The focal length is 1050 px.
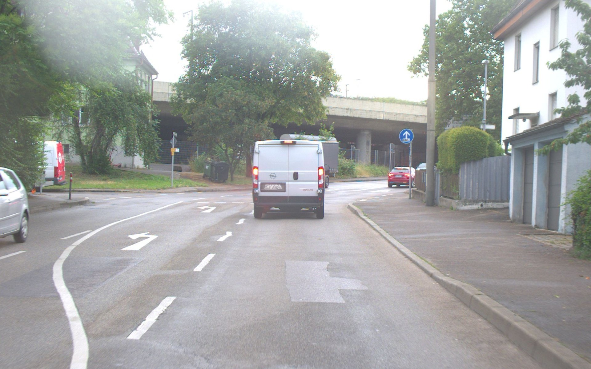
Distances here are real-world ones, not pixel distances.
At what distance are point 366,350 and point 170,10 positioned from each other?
23810 mm

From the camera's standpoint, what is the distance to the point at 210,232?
23617mm

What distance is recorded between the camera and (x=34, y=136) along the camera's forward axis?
37.0 metres

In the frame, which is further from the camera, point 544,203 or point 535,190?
point 535,190

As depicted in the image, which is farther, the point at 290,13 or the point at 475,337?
the point at 290,13

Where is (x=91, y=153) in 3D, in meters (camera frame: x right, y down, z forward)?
(-12.46, -1.68, 65.21)

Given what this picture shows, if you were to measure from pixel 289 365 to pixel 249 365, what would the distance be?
33 centimetres

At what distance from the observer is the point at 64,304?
37.3 feet

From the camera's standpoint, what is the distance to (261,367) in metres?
7.90

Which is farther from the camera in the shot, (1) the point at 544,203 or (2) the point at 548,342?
(1) the point at 544,203

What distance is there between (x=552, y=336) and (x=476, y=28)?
56296 mm

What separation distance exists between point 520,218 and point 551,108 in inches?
342

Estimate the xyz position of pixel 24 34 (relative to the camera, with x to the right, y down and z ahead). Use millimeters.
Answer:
(-6930, -3736, 27167)

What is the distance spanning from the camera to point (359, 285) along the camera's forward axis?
13691 mm

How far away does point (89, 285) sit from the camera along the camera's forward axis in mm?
13163

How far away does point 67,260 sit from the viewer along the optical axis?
53.7ft

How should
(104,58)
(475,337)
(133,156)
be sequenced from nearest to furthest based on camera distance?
1. (475,337)
2. (104,58)
3. (133,156)

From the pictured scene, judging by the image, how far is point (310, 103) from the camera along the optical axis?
77.3 metres

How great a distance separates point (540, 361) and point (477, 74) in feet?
177

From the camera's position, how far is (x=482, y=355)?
339 inches

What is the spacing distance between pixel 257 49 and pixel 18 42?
4573 cm

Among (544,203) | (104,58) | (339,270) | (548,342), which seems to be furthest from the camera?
(104,58)

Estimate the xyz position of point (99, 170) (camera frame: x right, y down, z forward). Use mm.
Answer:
(-12009, -647, 65196)
